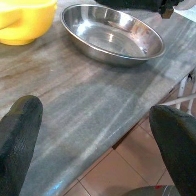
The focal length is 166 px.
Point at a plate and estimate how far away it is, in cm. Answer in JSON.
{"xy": [112, 34], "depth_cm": 28.5}
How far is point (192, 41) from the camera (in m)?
0.380
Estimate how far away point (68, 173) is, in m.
0.123
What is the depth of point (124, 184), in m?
0.838
